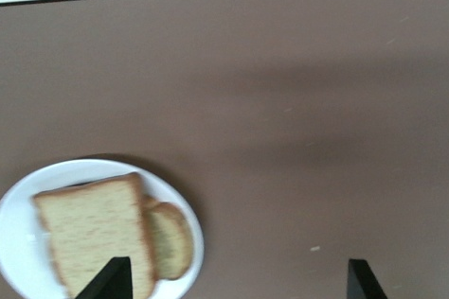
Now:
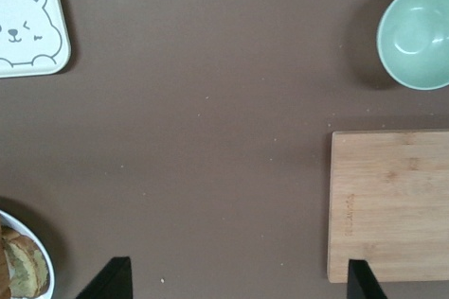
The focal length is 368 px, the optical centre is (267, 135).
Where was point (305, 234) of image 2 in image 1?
out of view
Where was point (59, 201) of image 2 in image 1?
[202, 158]
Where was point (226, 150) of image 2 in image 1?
[414, 86]
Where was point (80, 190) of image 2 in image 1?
[232, 143]
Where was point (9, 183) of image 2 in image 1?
[141, 137]
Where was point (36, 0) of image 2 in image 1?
out of view
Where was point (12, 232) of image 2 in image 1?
[151, 198]
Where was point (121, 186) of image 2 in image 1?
[283, 136]
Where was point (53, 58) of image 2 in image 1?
out of view
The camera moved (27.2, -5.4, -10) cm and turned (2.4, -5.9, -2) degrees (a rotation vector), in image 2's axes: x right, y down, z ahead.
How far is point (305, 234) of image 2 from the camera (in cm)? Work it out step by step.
Same point in image 1: out of view, so can't triangulate
Depth by eye ≈ 54.6 cm
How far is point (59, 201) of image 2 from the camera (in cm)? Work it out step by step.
Same point in image 1: (202, 158)
Lens distortion: small
With the camera's turn undone = (202, 158) rotated by (-2.4, 5.9, 2) degrees = (239, 172)
Disparity in x = 239 - 59 = 180 px
Pixels from centre = 239 - 267 = -28 px
Depth = (focal length × move right - pixels from centre × move ahead) / disparity = (368 × 27.2 - (-28) × (-10)) / 180 = (10009.6 - 280) / 180 = 9729.6 / 180 = 54.1 cm
